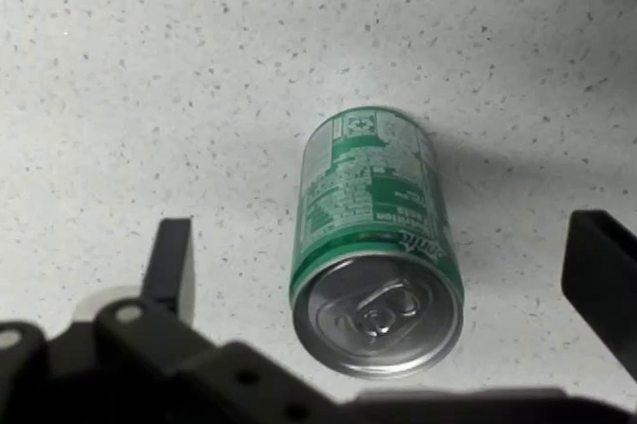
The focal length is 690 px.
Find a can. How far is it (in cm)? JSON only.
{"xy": [376, 282], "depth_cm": 21.9}
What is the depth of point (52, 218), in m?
0.348
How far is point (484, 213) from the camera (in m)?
0.318
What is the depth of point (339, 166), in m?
0.256
